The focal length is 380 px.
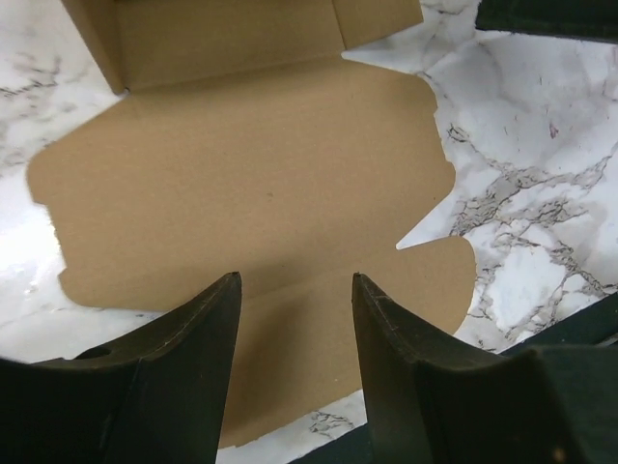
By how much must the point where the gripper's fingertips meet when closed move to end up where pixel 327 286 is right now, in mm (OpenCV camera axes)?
(14, 5, 34)

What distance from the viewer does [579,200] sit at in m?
0.231

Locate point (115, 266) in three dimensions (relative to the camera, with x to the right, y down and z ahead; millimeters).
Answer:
(-82, 12, 157)

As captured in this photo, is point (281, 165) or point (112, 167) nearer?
point (112, 167)

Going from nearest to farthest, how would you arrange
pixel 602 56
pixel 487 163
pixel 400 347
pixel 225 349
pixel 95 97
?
pixel 400 347, pixel 225 349, pixel 95 97, pixel 487 163, pixel 602 56

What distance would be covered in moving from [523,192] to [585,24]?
10.6 centimetres

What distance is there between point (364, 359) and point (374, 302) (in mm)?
23

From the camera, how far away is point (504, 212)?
214mm

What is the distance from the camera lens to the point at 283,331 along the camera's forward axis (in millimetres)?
176

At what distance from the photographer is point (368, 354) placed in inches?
4.51

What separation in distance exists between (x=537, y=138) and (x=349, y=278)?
14.5 cm

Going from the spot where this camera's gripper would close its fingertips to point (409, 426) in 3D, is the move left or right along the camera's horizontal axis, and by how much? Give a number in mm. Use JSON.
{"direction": "right", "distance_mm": 24}

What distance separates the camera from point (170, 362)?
7.8cm

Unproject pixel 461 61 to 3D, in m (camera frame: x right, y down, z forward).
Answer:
(0.084, -0.098, 0.210)

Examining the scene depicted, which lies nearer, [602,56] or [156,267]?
[156,267]

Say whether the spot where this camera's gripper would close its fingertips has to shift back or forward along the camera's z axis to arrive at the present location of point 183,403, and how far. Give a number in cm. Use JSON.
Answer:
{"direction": "back", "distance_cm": 6.3}

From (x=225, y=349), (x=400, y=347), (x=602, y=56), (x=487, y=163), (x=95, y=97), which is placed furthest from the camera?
(x=602, y=56)

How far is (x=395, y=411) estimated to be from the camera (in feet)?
0.256

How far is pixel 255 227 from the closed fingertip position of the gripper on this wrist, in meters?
0.039

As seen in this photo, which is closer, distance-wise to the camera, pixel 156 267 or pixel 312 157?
pixel 156 267

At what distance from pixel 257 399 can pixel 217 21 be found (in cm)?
17.4

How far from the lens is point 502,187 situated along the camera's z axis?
21.4cm

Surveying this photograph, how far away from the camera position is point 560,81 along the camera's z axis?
23.0cm

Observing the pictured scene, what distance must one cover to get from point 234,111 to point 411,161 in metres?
0.093

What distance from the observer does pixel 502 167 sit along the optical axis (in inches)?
8.47

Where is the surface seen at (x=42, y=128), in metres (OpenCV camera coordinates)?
(-0.109, -0.044, 0.152)

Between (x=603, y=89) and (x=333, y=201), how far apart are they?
20.0 cm
